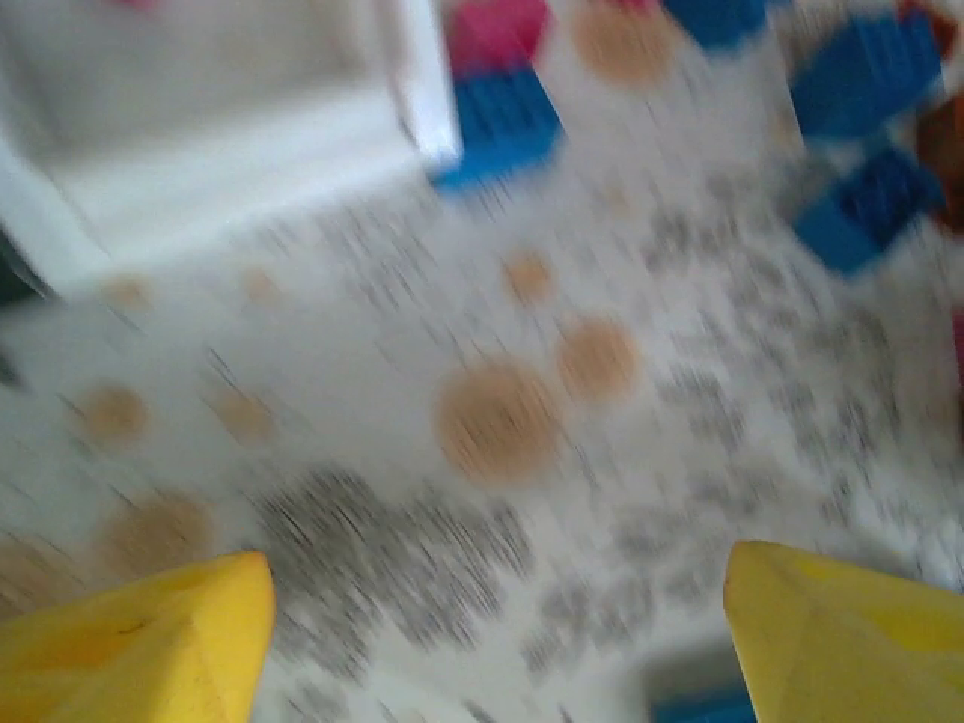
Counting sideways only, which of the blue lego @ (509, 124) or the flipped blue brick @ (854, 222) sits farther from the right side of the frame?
The blue lego
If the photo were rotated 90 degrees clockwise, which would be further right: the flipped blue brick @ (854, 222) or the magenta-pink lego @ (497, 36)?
The magenta-pink lego
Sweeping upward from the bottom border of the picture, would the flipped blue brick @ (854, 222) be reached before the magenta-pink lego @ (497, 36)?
Yes
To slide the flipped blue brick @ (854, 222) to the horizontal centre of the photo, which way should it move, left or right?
Left
